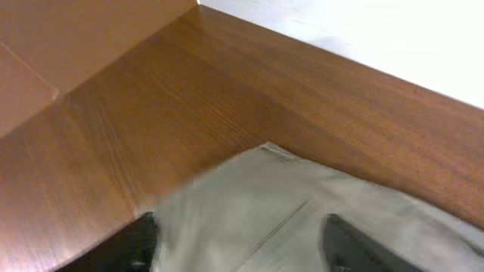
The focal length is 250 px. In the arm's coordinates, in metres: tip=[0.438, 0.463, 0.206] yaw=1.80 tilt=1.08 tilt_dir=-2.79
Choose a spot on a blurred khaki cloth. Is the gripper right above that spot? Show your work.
Blurred khaki cloth: at (302, 211)
Going straight down, the gripper lands: below the picture
Offset right in the picture ≈ 0.033 m
Offset up in the picture ≈ 0.076 m
Picture right, in the arm's axes = (cos(yaw), sin(yaw)) = (cos(1.80), sin(1.80)) = (-0.227, 0.974)
Picture up, in the arm's axes = (-sin(yaw), cos(yaw)) = (-0.974, -0.227)
Move = offset right × picture right + offset up × picture up = 0.033 × (-0.227, 0.974) + 0.076 × (-0.974, -0.227) = (-0.082, 0.015) m
Goal = tip + move = (0.438, 0.463) + (-0.082, 0.015) = (0.356, 0.478) m
Length of the move = √((-0.082)² + 0.015²) = 0.083 m
Lined up (within 0.02 m)? 0.083 ≥ 0.02, so no
